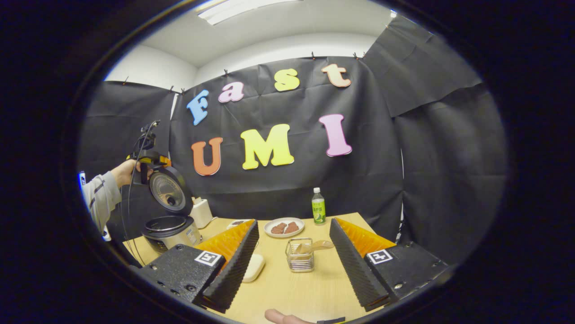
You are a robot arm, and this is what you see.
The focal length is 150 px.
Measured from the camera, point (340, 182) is 34 in away.
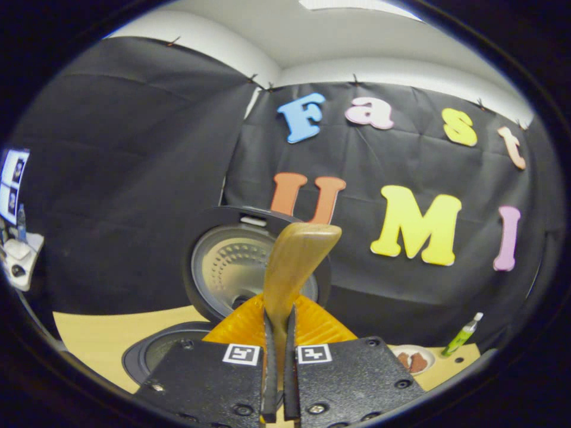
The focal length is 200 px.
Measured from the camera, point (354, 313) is 24 in away.
